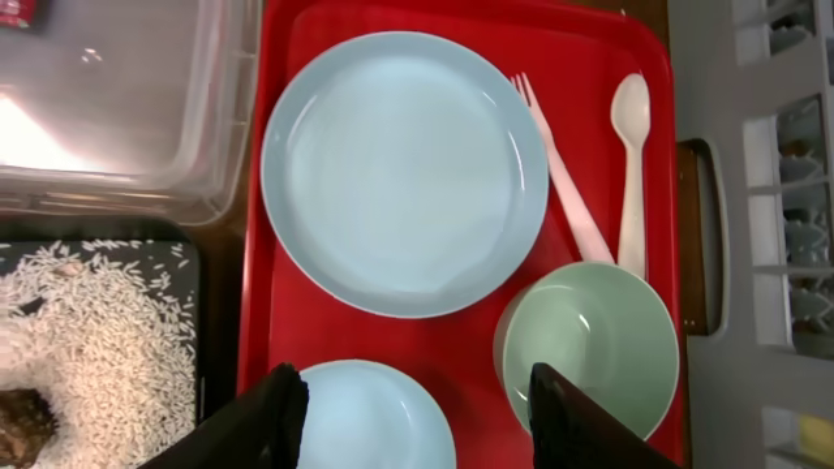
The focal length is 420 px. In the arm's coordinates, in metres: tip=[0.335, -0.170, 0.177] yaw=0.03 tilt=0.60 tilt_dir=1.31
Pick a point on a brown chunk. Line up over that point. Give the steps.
Brown chunk: at (24, 417)
Where the gripper would land: (361, 319)
Error right in the picture ≈ -0.177 m
Error up in the picture ≈ -0.049 m
Picture right, in the arm's axes = (cos(yaw), sin(yaw)) = (cos(0.03), sin(0.03)) = (1.000, 0.030)
Picture up, in the arm's axes = (-sin(yaw), cos(yaw)) = (-0.030, 1.000)
Move = error right × picture right + error up × picture up = -0.177 × (1.000, 0.030) + (-0.049) × (-0.030, 1.000) = (-0.176, -0.054) m
Target = tip + move = (0.335, -0.170) + (-0.176, -0.054) = (0.159, -0.224) m
Length of the move = √((-0.176)² + (-0.054)²) = 0.184 m
Lined up already (within 0.02 m)? 0.184 ≥ 0.02, so no
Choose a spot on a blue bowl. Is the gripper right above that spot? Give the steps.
Blue bowl: at (372, 424)
Where the gripper would land: (361, 319)
Error right in the picture ≈ 0.008 m
Error up in the picture ≈ -0.065 m
Picture right, in the arm's axes = (cos(yaw), sin(yaw)) = (cos(0.03), sin(0.03)) = (1.000, 0.030)
Picture up, in the arm's axes = (-sin(yaw), cos(yaw)) = (-0.030, 1.000)
Move = error right × picture right + error up × picture up = 0.008 × (1.000, 0.030) + (-0.065) × (-0.030, 1.000) = (0.010, -0.065) m
Target = tip + move = (0.335, -0.170) + (0.010, -0.065) = (0.345, -0.235) m
Length of the move = √(0.010² + (-0.065)²) = 0.066 m
Lined up (within 0.02 m)? 0.066 ≥ 0.02, so no
